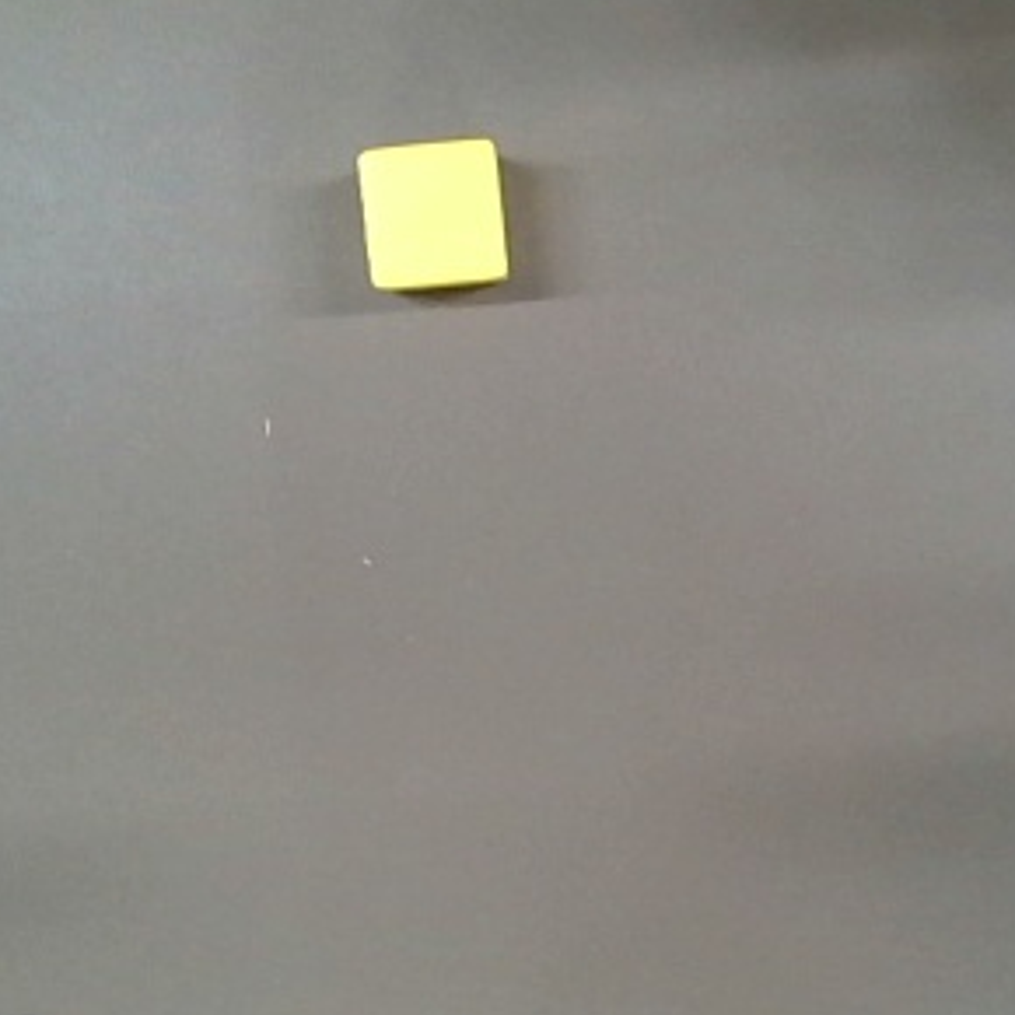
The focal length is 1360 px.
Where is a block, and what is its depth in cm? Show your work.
Location: (432, 215)
Edges: (426, 141), (441, 287)
Apparent span = sqrt((441 - 426)^2 + (287 - 141)^2) = 147 px
Actual span ≈ 5.2 cm
Depth = focal length * actual span / apparent span = 1360 * 5.2 / 147 = 48.1 cm
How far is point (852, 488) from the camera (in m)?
0.56
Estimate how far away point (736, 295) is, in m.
0.54
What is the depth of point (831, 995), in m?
0.60
